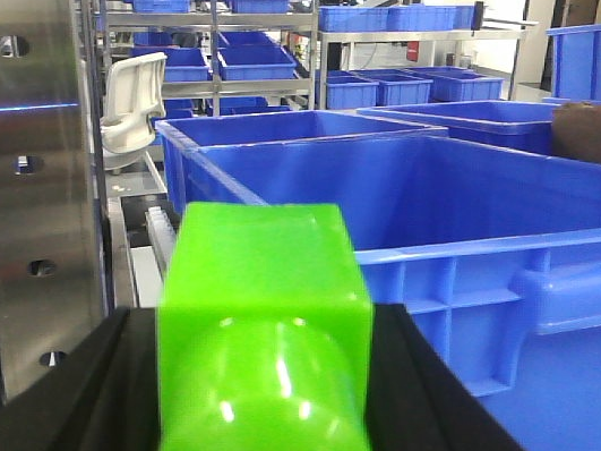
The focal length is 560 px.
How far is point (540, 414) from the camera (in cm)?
31.3
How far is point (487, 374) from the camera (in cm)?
29.5
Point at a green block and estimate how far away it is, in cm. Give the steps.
Pixel: (259, 275)
Opposite edges: (157, 340), (370, 340)
Apparent size = 370 - 157 = 213 px
Real size ≈ 3.3 cm
Depth = focal length × real size / apparent size = 560 × 3.3 / 213 = 8.7 cm
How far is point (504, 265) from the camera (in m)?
0.279
